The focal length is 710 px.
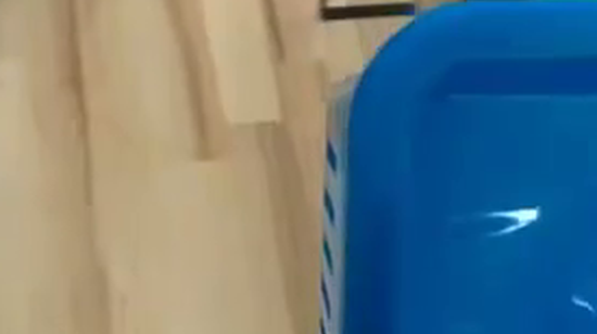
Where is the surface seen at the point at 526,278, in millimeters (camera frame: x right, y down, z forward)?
(51, 25, 158)

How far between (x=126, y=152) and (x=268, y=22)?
0.154m

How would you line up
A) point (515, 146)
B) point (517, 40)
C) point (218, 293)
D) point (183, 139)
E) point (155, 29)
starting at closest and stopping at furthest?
point (517, 40) → point (515, 146) → point (218, 293) → point (183, 139) → point (155, 29)

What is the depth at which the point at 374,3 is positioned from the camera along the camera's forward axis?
57.6cm

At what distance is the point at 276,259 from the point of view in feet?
1.496

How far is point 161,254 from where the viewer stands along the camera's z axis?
1.460 ft

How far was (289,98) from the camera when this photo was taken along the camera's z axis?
1.704ft

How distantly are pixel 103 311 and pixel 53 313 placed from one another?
30mm

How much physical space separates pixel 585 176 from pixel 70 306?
340 millimetres

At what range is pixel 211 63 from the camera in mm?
524

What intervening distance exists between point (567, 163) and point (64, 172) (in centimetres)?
37.3

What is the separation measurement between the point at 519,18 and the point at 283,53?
469 millimetres

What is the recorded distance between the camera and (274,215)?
47.1cm

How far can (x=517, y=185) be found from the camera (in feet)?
0.508

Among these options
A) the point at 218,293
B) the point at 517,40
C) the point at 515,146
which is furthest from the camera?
the point at 218,293

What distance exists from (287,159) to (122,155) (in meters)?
0.112

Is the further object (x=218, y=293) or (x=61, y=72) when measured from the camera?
(x=61, y=72)

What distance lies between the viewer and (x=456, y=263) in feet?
0.506

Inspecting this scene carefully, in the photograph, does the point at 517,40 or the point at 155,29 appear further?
the point at 155,29

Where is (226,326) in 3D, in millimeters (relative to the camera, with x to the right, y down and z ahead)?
(-44, 99, 428)

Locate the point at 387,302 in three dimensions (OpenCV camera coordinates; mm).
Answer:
(10, 15, 76)

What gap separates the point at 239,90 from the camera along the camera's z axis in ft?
1.693
